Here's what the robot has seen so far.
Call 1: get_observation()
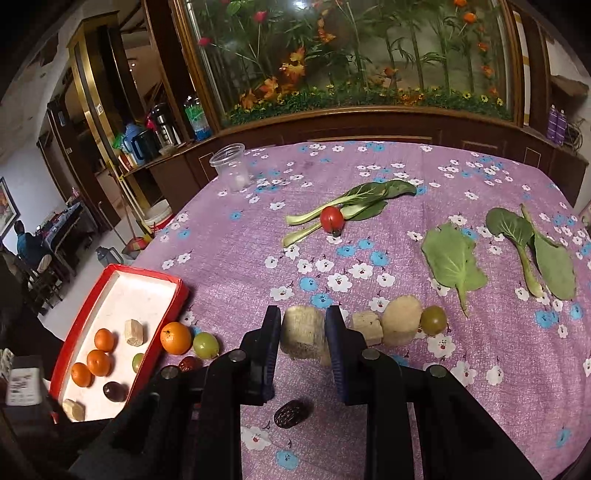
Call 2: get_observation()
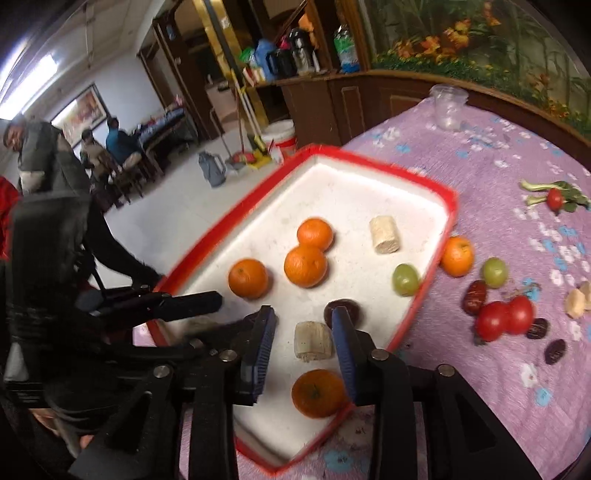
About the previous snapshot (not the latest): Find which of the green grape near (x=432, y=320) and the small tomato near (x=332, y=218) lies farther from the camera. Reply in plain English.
Probably the small tomato.

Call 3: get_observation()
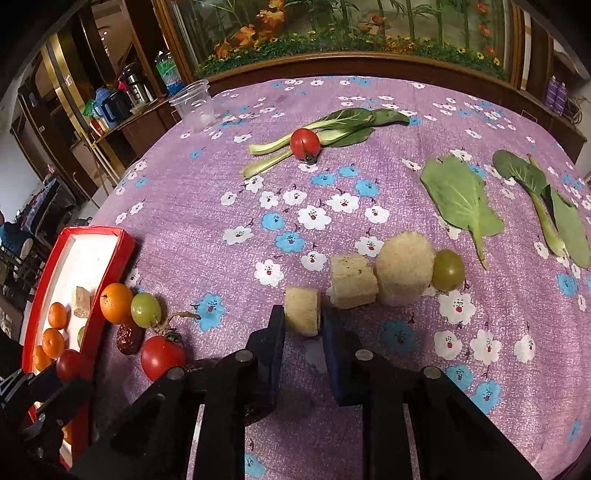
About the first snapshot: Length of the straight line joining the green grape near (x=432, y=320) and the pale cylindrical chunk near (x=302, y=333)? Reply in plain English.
Somewhere around 12.1 centimeters.

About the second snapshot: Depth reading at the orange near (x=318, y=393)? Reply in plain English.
12.0 centimeters, roughly.

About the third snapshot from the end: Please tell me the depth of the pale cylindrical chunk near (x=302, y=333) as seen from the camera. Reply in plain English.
About 11.2 centimeters.

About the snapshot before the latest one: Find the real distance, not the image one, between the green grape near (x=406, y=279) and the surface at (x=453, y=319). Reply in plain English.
About 5.5 centimeters apart.

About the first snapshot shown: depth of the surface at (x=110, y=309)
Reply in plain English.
26.2 centimeters.

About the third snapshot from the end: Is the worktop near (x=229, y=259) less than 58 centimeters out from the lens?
Yes.

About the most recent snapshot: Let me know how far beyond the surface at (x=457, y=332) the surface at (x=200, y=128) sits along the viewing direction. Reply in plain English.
By about 22.7 centimeters.

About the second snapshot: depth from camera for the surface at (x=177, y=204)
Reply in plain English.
It's about 206.5 centimeters away.

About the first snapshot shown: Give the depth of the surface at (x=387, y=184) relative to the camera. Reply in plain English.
32.7 centimeters from the camera.

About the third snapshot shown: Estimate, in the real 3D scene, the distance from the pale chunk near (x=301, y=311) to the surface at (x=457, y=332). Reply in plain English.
I'd say 9.7 centimeters.

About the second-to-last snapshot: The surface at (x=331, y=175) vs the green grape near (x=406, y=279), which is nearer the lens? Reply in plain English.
the green grape near (x=406, y=279)

